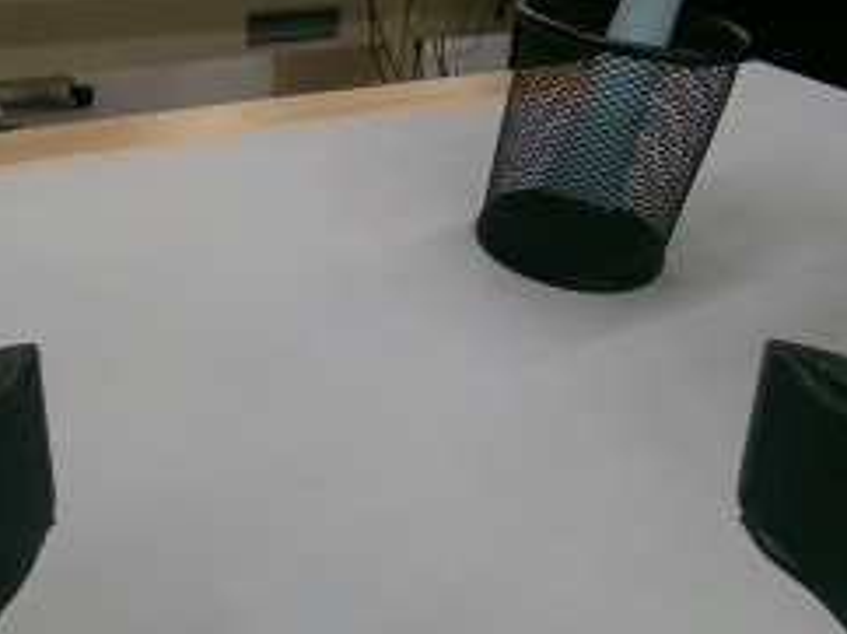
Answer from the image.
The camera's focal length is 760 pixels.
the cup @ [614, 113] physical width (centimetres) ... 7.6
